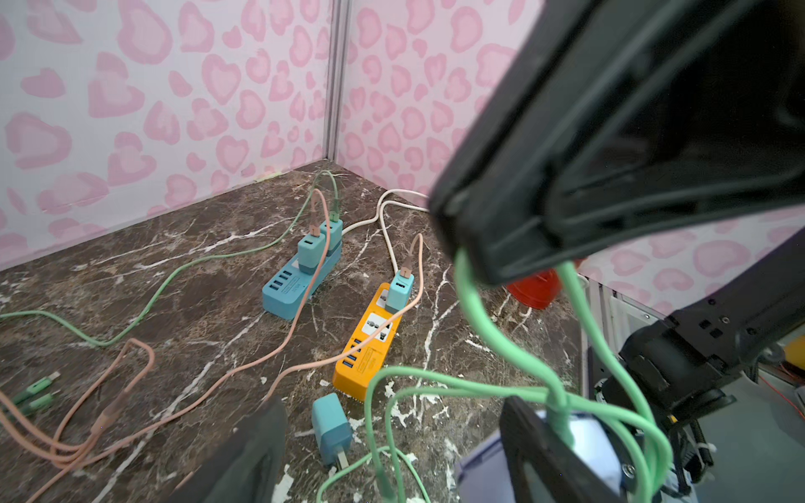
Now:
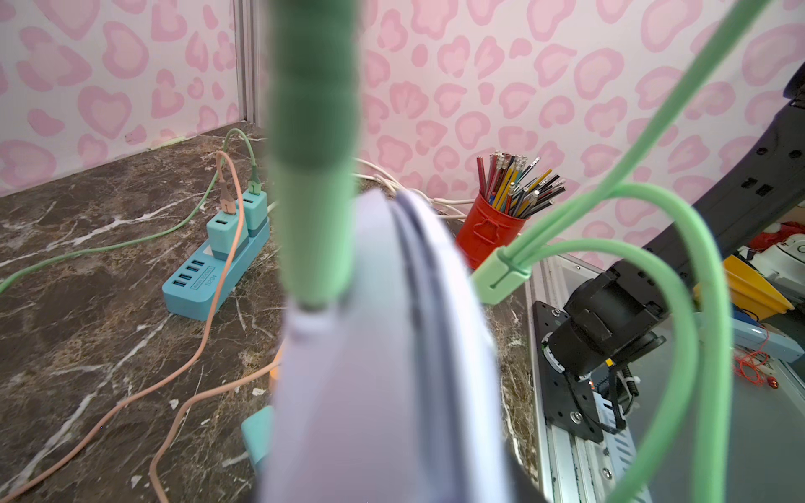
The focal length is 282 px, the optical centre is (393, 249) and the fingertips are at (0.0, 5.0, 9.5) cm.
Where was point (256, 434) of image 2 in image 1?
[322, 413]
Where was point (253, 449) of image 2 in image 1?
[319, 426]
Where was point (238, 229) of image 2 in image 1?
[324, 249]
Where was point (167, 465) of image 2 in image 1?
[258, 423]
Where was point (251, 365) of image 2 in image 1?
[320, 360]
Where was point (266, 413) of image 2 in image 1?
[329, 399]
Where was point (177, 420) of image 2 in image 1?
[265, 392]
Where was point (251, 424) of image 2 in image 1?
[318, 406]
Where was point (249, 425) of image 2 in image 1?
[317, 406]
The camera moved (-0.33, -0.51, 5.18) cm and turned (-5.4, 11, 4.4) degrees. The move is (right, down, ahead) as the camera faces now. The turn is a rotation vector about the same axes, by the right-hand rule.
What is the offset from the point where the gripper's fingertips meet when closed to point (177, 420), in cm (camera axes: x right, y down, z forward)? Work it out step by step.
Same point in image 1: (265, 392)
Lens distortion: small
Corrected for the turn = (265, 392) rotated by (5.4, -11, -4.4) degrees = (212, 385)
Parallax in x = 212 - 177 = 35 px
Pixels from centre = 212 - 393 = -181 px
Depth = (focal length * move right - pixels from centre * move ahead) / parallax = (282 * (-0.33) - (-181) * 5.18) / 35 = (-93.06 - (-937.58)) / 35 = 844.52 / 35 = 24.1 cm
Right of the camera: about -18.5 cm
Down from the camera: about 13.7 cm
Offset = (right, down, depth) - fingertips = (-18.5, 13.7, 24.1) - (0.0, 5.0, 9.5) = (-18.5, 8.7, 14.6) cm
Between the fingers? no
